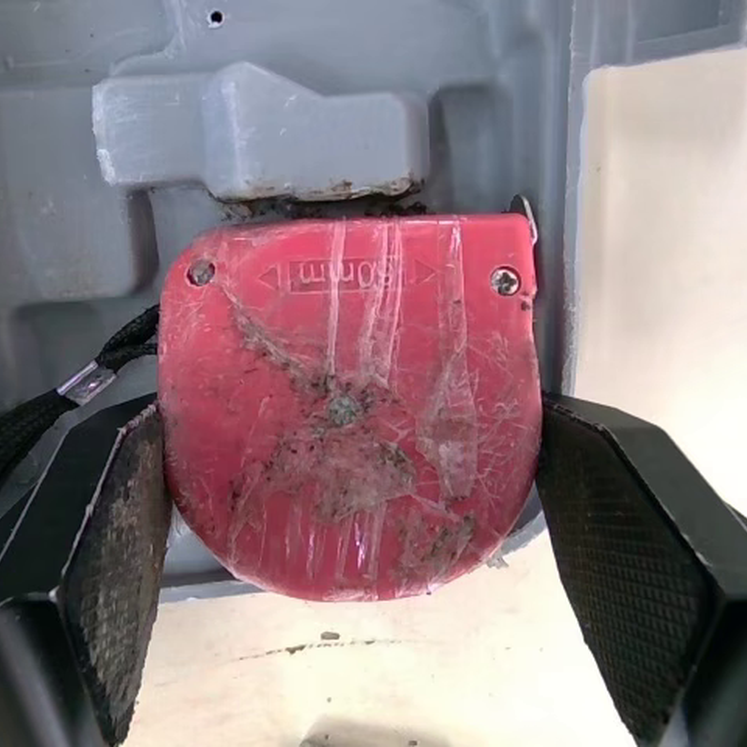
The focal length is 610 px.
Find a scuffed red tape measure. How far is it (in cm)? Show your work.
Position in the image: (349, 396)
Endpoints: (163, 417), (539, 402)
Span in pixels = sqrt((539 - 163)^2 + (417 - 402)^2) = 376 px
Physical span ≈ 5.4 cm
Depth = focal length * physical span / span in pixels = 610 * 5.4 / 376 = 8.8 cm
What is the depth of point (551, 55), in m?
0.09
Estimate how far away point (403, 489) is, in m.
0.09
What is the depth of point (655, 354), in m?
0.12
